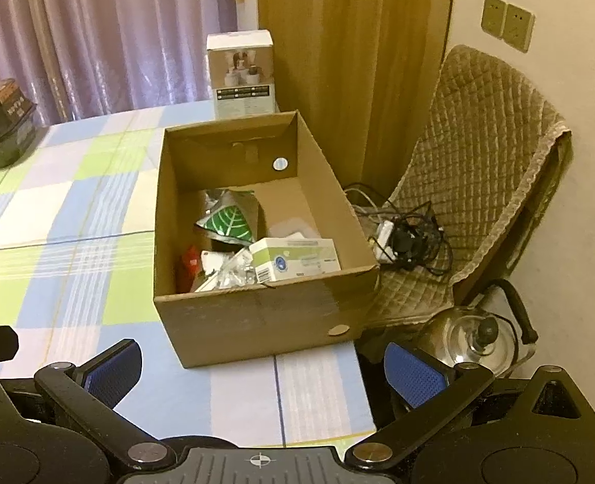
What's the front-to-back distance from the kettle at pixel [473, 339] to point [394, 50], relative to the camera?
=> Behind the kettle at pixel [473, 339], at a greater camera distance, sits point [394, 50], by 275 millimetres.
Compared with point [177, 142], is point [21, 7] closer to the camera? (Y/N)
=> N
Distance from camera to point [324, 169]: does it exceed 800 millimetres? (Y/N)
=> N
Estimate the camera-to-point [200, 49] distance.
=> Measured from the camera, point [200, 49] is 1523 millimetres away.
